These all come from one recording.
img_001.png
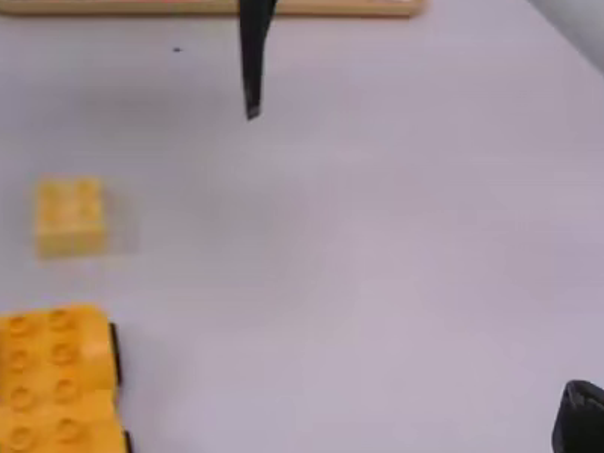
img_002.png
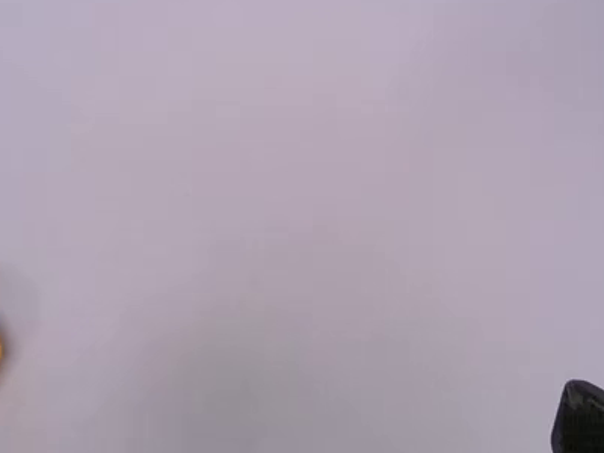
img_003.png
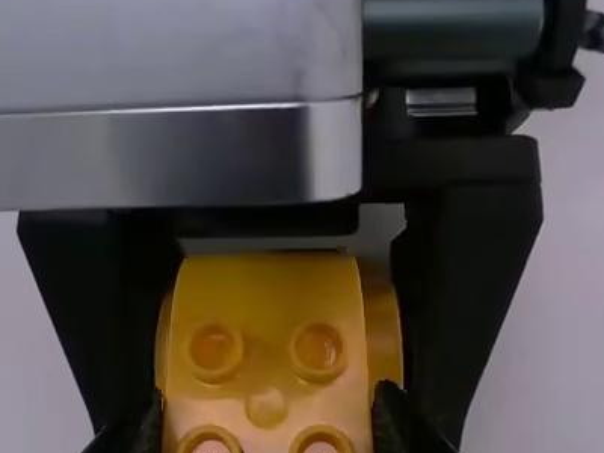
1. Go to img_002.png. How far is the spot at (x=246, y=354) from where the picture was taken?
282 mm.
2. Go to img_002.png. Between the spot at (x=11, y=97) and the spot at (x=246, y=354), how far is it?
172 mm.
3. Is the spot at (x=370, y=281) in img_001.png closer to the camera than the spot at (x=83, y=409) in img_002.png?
Nope.
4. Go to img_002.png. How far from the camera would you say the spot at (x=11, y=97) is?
285 mm.
